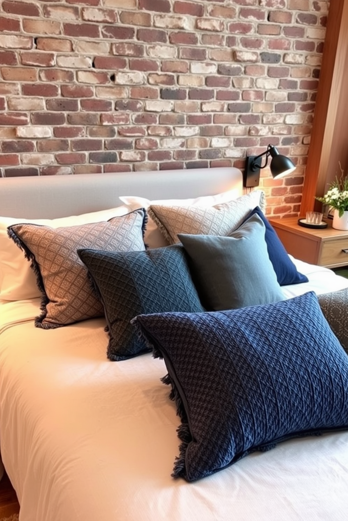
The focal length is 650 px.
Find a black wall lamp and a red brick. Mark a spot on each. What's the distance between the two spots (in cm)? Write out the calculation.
Black wall lamp: at (275, 166), depth ≈ 359.1 cm
Red brick: at (82, 30), depth ≈ 317.1 cm
Gap across the image ≈ 116.7 cm
Depth gap = 359.1 - 317.1 = 42.0 cm
Distance = √(gap across the image² + depth gap²) = √(116.7² + 42.0²) = 124.0 cm
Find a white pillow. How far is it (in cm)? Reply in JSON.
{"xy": [152, 227], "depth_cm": 316.2}
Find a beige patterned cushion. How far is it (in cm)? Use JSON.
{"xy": [69, 265], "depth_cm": 275.4}
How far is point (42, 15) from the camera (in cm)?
307.5
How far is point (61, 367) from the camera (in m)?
2.494
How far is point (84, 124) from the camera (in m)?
3.313
